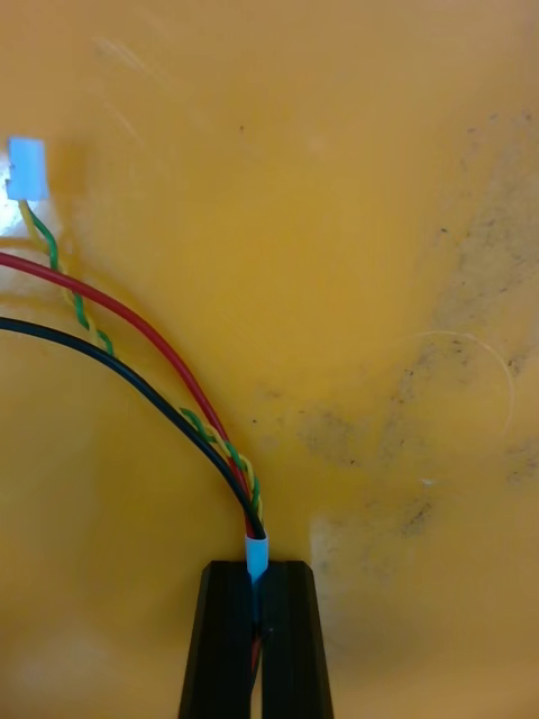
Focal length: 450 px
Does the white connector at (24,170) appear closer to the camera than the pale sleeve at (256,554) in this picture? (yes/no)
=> yes
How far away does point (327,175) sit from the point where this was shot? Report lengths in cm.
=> About 7cm from the camera.
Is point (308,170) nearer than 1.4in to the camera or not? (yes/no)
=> no
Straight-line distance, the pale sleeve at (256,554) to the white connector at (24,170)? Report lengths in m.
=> I get 0.08m.
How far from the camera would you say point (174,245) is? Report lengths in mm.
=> Approximately 74mm.
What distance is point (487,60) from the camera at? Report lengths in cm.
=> That's 6cm.
